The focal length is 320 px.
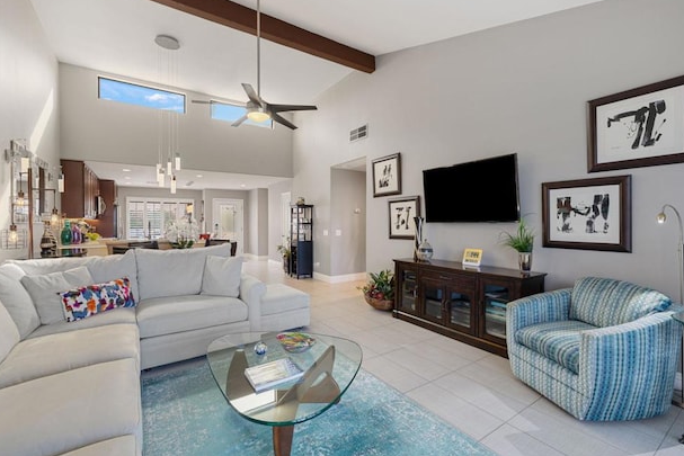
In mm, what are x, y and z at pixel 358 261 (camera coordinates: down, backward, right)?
(728, -6920, 371)

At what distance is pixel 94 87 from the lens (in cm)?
571

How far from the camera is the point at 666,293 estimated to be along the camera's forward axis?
2440 millimetres

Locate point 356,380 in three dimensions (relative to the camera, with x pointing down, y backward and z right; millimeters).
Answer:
(1222, -2583, 120)

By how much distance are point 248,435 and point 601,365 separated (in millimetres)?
2154

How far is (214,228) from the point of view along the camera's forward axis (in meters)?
10.4

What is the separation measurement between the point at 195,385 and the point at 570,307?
3.12 metres

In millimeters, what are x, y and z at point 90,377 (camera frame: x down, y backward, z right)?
(763, -1665, -1281)

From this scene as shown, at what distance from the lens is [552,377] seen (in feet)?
7.15

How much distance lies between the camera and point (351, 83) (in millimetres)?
5877

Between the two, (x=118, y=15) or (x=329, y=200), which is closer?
(x=118, y=15)

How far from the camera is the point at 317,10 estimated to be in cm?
376

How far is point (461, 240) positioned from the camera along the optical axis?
3993 mm

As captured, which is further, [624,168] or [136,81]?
[136,81]

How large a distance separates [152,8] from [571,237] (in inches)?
214

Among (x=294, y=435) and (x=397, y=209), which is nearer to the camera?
(x=294, y=435)

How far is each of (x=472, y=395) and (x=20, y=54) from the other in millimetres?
5497

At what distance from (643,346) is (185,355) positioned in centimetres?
343

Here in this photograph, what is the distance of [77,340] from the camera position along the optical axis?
2.19 m

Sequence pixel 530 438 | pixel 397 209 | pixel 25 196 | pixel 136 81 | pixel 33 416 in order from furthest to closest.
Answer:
pixel 136 81 > pixel 397 209 > pixel 25 196 > pixel 530 438 > pixel 33 416

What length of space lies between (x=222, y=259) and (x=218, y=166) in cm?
405

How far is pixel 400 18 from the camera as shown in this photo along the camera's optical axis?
371cm

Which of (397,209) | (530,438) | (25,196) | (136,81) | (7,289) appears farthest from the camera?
(136,81)
